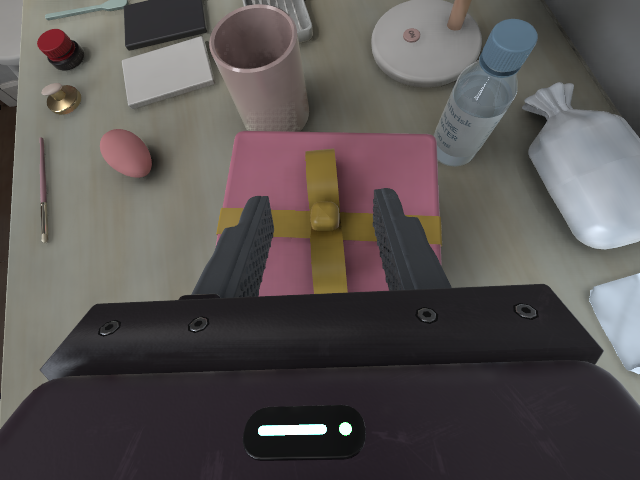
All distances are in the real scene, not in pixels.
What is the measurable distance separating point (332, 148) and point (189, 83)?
24.1cm

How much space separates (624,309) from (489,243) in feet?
0.376

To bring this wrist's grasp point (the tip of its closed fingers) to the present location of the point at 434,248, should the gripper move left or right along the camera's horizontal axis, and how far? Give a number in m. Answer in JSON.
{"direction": "right", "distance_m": 0.067}

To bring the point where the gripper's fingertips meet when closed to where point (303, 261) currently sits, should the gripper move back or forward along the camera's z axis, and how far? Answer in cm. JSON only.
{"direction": "forward", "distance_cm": 3.5}

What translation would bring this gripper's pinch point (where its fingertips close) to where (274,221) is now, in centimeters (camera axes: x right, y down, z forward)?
(-3.0, 0.3, 4.3)

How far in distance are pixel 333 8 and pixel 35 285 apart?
1.454ft

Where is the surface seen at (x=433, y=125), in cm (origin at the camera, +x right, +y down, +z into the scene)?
(11.7, -11.8, 33.5)

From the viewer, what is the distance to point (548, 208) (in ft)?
0.981

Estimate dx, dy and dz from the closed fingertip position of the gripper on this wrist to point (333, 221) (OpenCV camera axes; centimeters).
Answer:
(0.6, 0.5, 1.8)

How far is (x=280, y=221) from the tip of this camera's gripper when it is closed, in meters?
0.050

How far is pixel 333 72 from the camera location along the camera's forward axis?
0.365 m

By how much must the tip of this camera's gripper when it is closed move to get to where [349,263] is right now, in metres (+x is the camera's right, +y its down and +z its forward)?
(0.017, 0.029, 0.032)

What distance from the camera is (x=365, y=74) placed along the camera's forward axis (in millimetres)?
361

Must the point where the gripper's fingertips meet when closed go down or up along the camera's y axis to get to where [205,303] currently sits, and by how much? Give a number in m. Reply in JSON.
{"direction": "down", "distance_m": 0.030}

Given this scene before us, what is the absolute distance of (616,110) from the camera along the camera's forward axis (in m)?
0.323

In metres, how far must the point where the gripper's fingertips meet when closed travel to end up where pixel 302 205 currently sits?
0.048

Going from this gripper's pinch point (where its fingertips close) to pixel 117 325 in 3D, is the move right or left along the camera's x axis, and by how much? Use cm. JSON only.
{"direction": "left", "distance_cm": 4.7}

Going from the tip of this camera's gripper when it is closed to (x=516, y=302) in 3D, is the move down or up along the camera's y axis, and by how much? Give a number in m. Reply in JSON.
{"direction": "down", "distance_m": 0.029}

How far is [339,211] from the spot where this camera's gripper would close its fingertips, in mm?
34

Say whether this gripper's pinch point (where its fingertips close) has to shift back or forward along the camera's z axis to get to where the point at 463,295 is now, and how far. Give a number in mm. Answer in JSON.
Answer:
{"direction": "back", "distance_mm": 89}
